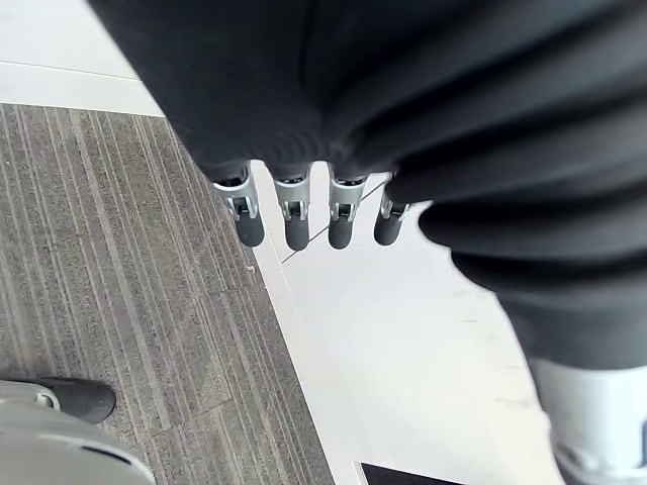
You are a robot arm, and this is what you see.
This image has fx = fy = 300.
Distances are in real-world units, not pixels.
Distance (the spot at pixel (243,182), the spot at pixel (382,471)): 57.9 cm
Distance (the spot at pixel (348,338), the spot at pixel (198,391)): 29.0 cm
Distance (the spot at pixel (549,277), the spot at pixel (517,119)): 4.9 cm
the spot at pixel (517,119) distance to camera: 5.7 cm
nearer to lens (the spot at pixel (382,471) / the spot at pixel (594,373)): The spot at pixel (594,373)
